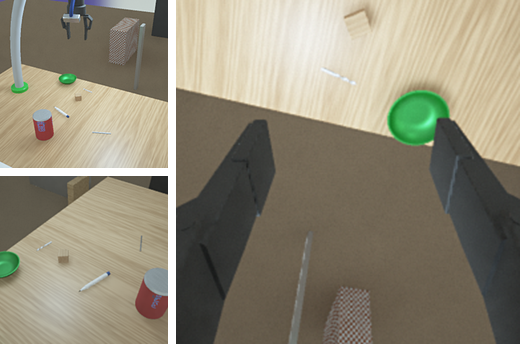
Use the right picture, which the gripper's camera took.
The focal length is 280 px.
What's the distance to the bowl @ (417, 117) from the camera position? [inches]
That's 18.0 inches.
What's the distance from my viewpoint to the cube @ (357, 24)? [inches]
13.4 inches.
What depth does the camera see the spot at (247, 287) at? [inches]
91.6 inches or so.
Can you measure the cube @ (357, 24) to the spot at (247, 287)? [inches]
My estimate is 91.7 inches.
